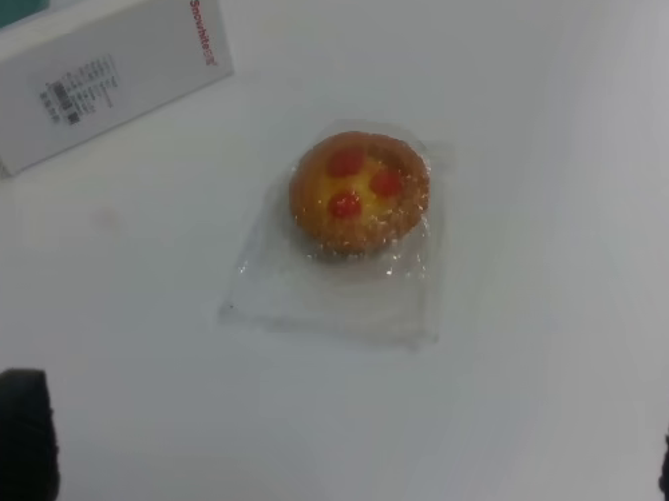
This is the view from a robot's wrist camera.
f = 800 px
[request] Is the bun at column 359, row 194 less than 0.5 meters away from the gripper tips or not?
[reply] yep
